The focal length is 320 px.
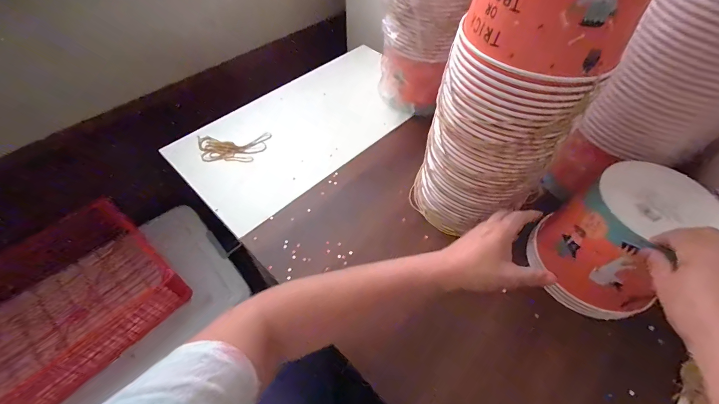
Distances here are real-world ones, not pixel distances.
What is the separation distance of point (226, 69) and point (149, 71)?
0.701ft

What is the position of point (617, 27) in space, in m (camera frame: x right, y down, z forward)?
(0.217, -0.147, 0.271)

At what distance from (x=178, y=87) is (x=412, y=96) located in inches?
24.69

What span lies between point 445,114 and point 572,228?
0.22 metres

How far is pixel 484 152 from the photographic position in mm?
385

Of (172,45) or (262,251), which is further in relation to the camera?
(172,45)

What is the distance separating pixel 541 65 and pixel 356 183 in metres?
0.35

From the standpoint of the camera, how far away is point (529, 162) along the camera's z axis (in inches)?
14.86

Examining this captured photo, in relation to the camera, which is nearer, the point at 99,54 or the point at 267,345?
the point at 267,345

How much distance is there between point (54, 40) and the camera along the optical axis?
482 mm

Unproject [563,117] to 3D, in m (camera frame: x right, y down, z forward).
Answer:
(0.207, -0.086, 0.327)

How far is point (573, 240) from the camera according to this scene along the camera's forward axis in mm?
410

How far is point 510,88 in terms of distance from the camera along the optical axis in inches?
12.63

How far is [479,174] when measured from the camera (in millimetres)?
419

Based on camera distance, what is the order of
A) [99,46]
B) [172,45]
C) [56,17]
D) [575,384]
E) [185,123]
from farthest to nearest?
[185,123] → [172,45] → [99,46] → [56,17] → [575,384]

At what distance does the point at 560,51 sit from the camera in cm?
28.1

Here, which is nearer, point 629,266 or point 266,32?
point 629,266

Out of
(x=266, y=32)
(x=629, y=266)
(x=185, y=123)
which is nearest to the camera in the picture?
(x=629, y=266)

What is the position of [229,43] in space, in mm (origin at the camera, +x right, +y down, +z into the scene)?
(-391, -480, 974)

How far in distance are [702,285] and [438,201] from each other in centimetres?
29.4

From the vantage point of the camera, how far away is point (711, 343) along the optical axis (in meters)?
0.25

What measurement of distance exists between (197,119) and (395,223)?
2.372 ft

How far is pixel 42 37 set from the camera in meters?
0.45
